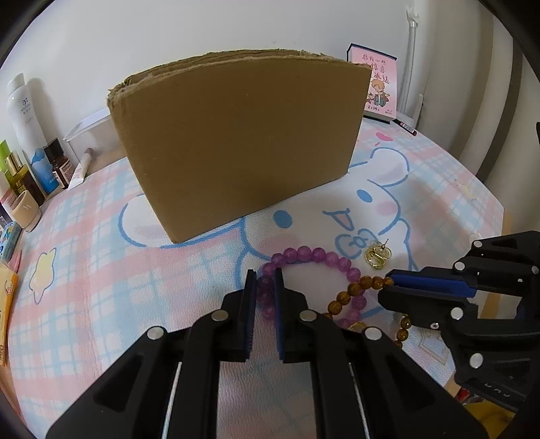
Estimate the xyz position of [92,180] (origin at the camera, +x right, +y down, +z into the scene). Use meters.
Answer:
(-0.241, -0.063, 0.208)

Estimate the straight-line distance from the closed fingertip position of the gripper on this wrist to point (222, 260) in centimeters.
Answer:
3.3

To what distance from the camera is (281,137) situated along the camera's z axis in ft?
0.407

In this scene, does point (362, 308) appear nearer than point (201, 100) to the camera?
No

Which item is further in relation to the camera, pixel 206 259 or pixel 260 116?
pixel 206 259

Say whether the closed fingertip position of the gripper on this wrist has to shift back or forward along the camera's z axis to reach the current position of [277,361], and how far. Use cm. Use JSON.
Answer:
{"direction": "back", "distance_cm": 3.3}

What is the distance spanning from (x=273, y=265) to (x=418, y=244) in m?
0.133

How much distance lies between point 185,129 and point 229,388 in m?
0.137

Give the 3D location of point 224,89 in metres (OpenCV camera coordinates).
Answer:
(-0.020, -0.066, 0.083)

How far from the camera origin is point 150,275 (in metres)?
0.129

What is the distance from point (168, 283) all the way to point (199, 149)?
0.089 m

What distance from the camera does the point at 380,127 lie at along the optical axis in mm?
308

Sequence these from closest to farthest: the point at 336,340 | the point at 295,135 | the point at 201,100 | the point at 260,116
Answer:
the point at 336,340 → the point at 201,100 → the point at 260,116 → the point at 295,135

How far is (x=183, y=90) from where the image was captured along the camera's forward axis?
0.074 m

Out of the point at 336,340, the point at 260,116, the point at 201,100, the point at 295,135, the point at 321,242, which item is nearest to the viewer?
the point at 336,340

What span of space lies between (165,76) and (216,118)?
1.38 inches

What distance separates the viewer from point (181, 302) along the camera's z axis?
0.118m

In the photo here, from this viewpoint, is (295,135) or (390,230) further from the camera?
(390,230)

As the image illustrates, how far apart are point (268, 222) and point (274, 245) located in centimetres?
2.2

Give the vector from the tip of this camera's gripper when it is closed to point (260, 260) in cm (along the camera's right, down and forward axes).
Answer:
(-0.4, -1.1, 1.0)

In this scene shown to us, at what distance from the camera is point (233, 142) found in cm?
10.9

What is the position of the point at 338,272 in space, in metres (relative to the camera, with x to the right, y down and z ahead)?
(0.049, 0.032, 0.133)

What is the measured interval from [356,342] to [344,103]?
0.150 metres

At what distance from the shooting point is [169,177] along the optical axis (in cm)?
10.4

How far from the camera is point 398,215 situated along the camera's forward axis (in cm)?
17.2

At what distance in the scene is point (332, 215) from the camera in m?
0.167

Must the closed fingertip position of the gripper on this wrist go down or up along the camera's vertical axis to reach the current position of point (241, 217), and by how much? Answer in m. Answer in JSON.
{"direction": "up", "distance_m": 0.041}
